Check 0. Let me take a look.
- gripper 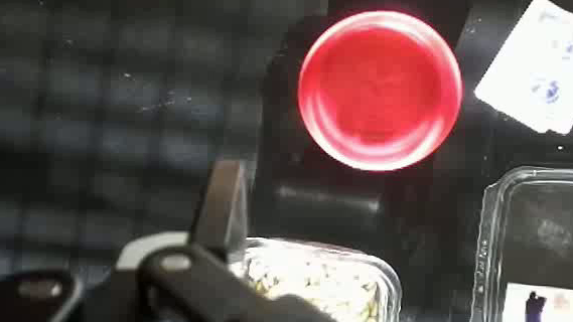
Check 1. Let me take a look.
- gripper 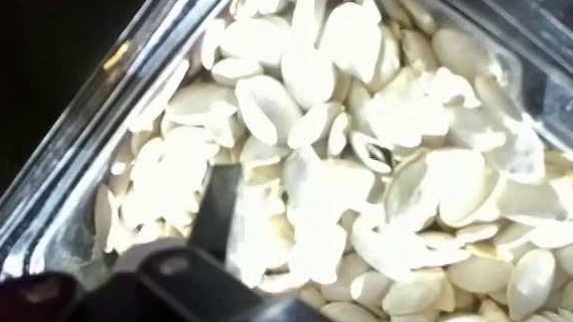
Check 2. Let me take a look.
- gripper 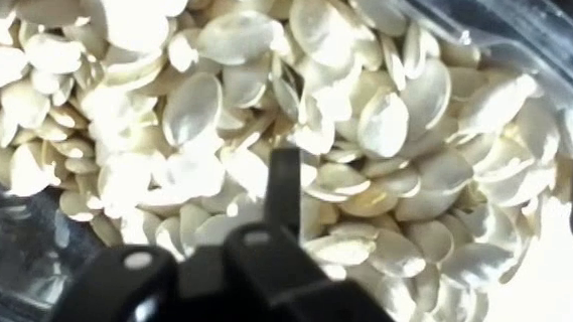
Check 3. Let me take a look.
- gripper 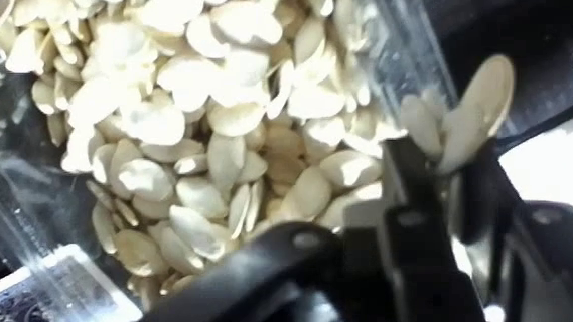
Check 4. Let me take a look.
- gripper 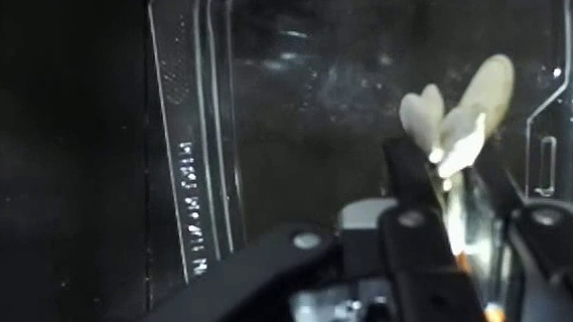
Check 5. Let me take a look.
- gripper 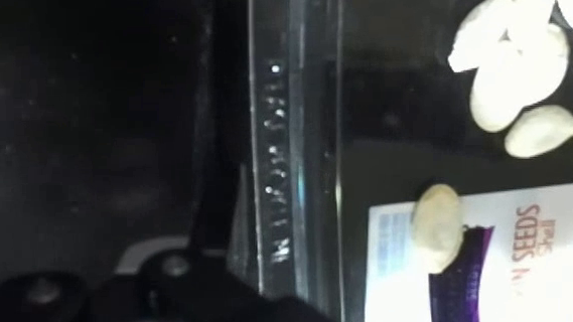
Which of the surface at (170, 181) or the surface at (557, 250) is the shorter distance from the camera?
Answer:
The surface at (170, 181)
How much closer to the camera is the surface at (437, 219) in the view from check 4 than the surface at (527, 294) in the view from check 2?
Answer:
148 millimetres
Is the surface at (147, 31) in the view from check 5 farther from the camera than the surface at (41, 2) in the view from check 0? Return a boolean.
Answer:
False
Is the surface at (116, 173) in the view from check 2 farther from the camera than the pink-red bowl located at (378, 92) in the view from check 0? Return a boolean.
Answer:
False
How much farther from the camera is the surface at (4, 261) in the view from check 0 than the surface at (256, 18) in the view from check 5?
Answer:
521 millimetres
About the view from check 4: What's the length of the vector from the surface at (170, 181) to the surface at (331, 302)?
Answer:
About 135 millimetres
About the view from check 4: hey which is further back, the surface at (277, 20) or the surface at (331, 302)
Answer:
The surface at (277, 20)
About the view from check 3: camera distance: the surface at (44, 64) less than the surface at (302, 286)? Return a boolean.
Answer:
False
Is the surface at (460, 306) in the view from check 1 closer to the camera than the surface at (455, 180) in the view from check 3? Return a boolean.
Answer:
False
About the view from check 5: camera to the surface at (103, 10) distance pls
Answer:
About 151 millimetres
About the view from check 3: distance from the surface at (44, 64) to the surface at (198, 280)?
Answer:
About 158 millimetres
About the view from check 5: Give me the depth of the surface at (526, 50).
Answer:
About 178 millimetres
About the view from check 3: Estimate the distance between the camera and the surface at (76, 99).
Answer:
About 251 millimetres
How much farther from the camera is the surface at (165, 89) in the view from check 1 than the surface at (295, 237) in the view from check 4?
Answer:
93 millimetres
